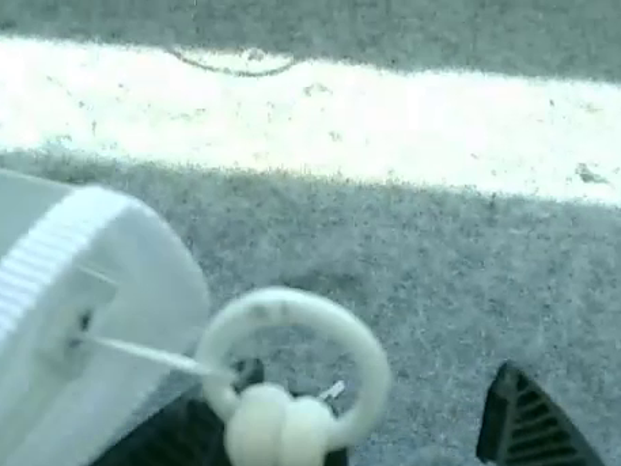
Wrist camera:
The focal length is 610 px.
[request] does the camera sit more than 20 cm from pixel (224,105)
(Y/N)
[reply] Y
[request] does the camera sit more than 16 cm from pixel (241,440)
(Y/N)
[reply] N
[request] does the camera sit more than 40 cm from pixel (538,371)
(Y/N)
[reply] N
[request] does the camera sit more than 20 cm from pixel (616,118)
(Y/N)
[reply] Y
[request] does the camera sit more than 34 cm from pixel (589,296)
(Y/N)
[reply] N
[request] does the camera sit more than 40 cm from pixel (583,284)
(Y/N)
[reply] N
